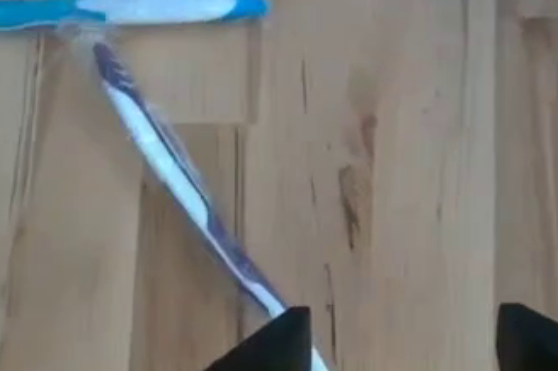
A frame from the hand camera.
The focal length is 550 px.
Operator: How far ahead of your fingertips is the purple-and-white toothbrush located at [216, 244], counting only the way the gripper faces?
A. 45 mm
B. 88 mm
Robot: B
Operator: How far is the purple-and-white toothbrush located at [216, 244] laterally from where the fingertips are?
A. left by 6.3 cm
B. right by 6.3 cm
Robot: A
